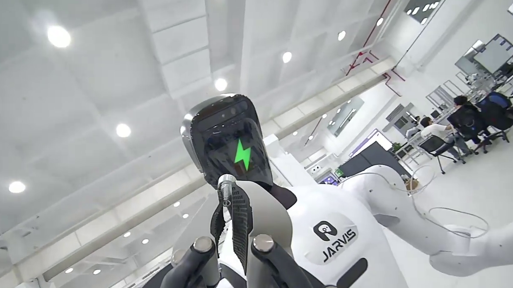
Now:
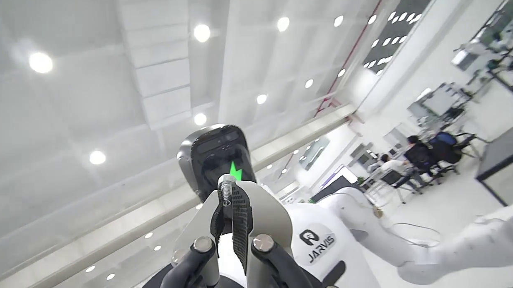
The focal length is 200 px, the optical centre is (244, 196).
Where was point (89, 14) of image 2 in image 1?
out of view
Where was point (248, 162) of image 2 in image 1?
[259, 138]
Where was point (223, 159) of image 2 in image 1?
[230, 135]
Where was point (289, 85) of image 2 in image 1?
[317, 40]
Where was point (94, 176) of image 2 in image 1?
[122, 148]
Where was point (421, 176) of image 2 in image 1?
[466, 143]
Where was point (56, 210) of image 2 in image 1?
[91, 181]
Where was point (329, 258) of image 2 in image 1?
[347, 255]
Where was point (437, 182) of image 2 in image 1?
[483, 150]
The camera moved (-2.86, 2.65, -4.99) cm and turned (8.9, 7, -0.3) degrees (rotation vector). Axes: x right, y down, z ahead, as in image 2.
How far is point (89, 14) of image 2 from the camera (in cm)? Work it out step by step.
Match in image 1: out of view, so can't triangulate
Depth by eye ≈ 207.0 cm
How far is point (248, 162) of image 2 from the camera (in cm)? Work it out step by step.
Match in image 1: (259, 138)
Lens distortion: small
With the camera's turn undone = (259, 138) rotated by (-8.9, -7, 0.3) degrees = (235, 171)
Parallax in x = 235 − 248 = -13 px
Pixels from centre = 235 − 244 = -9 px
Depth = (focal length × move right − pixels from centre × move ahead) ÷ parallax = (200 × (-2.86) − (-9) × (-4.99)) ÷ (-13) = (-572 − 44.91) ÷ (-13) = -616.91 ÷ (-13) = 47.5 cm
